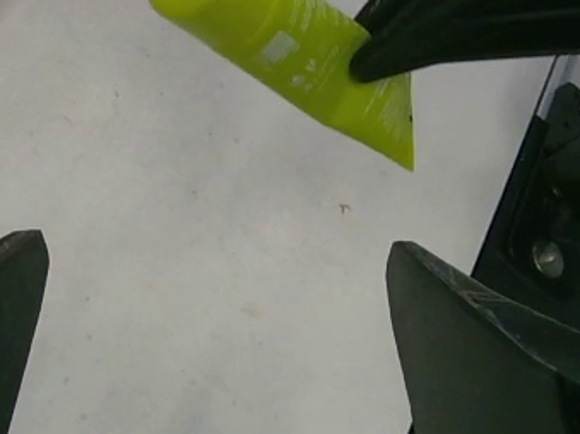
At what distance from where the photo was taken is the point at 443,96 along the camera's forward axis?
537mm

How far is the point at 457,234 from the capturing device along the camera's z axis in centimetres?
50.0

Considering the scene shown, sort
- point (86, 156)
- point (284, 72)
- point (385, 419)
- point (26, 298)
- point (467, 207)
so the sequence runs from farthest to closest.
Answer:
point (467, 207) > point (385, 419) > point (86, 156) > point (284, 72) > point (26, 298)

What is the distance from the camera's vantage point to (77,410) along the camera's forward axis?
1.113 ft

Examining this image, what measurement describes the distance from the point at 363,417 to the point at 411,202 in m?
0.155

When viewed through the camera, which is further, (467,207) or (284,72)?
(467,207)

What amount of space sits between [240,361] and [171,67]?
188 mm

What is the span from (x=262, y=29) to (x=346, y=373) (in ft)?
0.932

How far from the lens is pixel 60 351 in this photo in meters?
0.343

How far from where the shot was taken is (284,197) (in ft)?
1.435

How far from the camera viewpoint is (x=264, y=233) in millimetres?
422

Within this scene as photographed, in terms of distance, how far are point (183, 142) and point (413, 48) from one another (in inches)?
8.70

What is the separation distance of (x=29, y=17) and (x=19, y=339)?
0.310 metres

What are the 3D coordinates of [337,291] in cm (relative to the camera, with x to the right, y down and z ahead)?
(3.0, 4.7, 43.6)

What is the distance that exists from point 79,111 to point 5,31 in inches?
2.53

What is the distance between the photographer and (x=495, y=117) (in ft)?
1.832

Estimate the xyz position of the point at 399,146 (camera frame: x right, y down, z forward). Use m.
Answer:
(0.043, -0.028, 0.270)

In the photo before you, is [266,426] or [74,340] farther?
[266,426]

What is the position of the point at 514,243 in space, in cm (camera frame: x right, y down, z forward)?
(16.4, 1.9, 51.2)

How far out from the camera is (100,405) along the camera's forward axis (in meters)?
0.345

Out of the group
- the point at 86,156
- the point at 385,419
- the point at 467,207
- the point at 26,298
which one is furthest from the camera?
the point at 467,207

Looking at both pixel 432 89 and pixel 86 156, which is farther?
pixel 432 89

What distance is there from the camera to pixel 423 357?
4.86 inches
